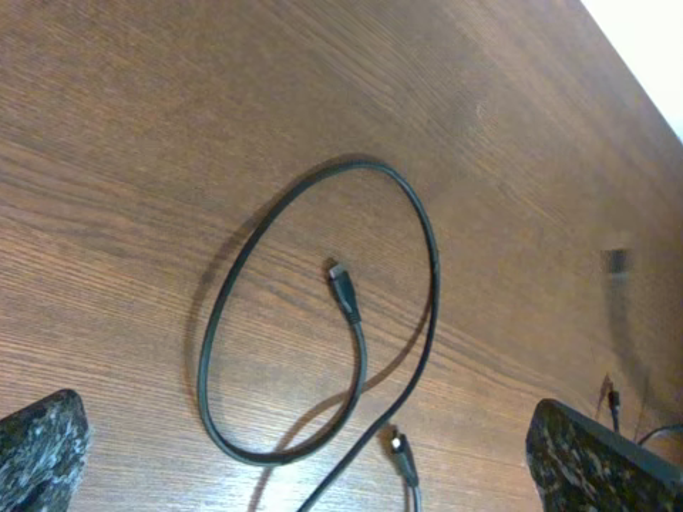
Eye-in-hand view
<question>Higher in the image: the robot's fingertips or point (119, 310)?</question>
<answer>point (119, 310)</answer>
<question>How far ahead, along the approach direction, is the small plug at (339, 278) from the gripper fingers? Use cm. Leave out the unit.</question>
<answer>21</answer>
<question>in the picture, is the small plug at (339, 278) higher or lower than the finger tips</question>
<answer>higher</answer>
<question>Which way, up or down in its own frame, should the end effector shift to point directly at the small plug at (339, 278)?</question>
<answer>down</answer>
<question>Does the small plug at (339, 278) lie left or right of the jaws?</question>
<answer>right</answer>
